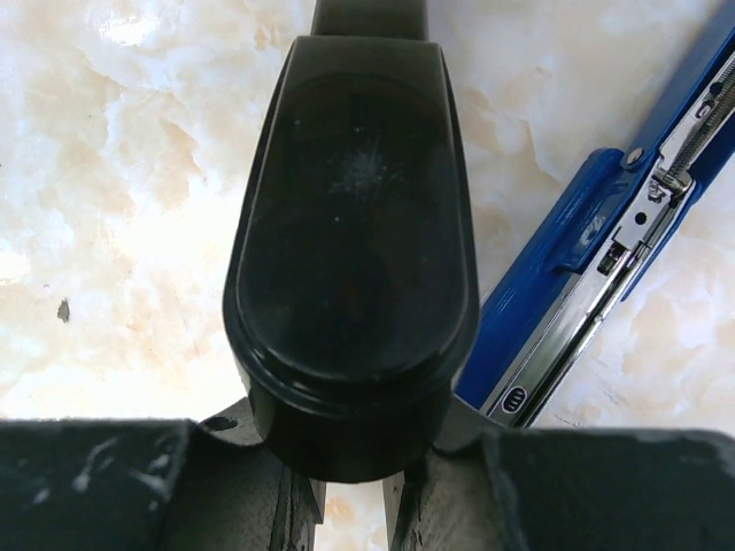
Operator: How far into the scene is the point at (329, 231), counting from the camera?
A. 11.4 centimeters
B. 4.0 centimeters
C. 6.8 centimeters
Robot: C
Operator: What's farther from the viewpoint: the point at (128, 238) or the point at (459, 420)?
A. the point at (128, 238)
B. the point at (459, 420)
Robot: A
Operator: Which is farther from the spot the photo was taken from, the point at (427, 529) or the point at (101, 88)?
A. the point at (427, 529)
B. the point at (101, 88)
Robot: B
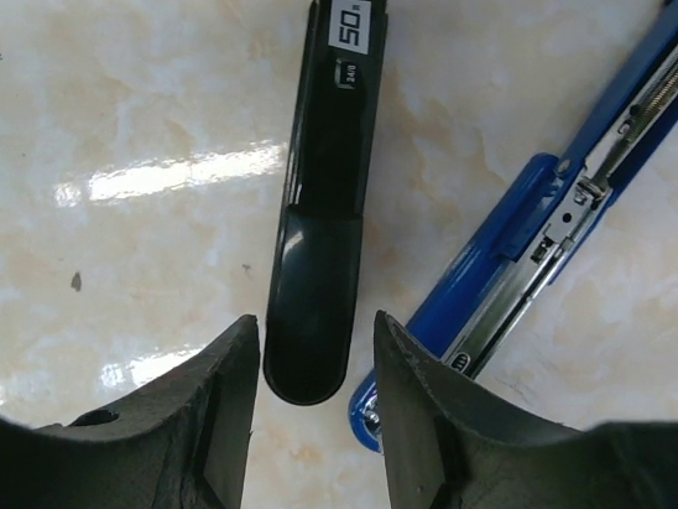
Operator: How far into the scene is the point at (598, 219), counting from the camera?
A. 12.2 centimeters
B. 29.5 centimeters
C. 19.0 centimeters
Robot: C
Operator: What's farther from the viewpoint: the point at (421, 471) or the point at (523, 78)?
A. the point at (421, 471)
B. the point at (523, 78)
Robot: B
